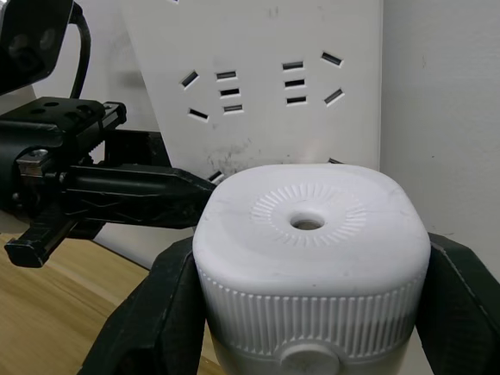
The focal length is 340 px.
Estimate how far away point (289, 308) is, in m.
0.067
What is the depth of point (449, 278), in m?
0.074
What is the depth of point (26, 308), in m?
0.369
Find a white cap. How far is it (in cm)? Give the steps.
Position in the image: (311, 253)
Edges: (201, 281), (422, 281)
Apparent size = 422 − 201 = 221 px
True size ≈ 4.9 cm
Depth = focal length × true size / apparent size = 340 × 4.9 / 221 = 7.5 cm
